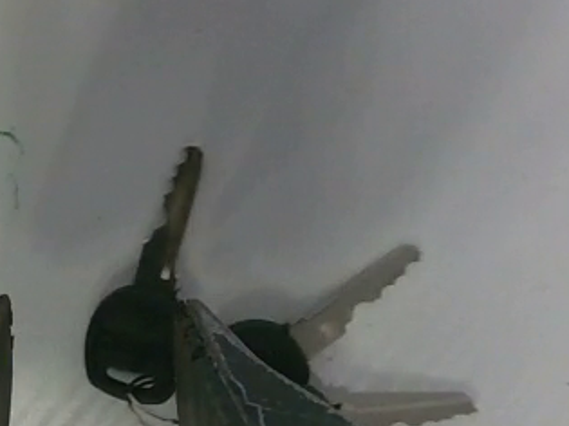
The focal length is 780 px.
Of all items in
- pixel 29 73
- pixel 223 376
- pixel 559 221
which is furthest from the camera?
pixel 559 221

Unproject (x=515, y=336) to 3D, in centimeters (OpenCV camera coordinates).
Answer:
(4.6, 2.6, 17.7)

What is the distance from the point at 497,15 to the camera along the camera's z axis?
0.17m

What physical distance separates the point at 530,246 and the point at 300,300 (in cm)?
4.7

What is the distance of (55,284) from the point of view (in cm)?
16.0

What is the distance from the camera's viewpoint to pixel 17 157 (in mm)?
155

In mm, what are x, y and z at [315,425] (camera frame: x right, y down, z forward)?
(3, 24, 90)

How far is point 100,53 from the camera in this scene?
0.15 m

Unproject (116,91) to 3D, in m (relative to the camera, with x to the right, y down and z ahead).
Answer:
(-0.034, -0.025, 0.156)

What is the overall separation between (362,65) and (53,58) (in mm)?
62

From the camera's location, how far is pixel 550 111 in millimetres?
171

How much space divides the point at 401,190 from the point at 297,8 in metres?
0.04

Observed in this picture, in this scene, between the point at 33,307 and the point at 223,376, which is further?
the point at 33,307

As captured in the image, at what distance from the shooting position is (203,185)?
6.37 inches

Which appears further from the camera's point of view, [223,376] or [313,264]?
[313,264]

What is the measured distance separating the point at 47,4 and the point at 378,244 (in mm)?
83

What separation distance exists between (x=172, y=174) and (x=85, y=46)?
0.03m

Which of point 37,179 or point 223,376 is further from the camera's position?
point 37,179

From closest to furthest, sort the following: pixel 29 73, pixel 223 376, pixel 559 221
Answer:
pixel 223 376 → pixel 29 73 → pixel 559 221

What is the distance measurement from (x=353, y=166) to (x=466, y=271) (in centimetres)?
3.2

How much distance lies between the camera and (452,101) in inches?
6.59

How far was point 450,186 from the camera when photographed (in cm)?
17.0

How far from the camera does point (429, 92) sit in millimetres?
166
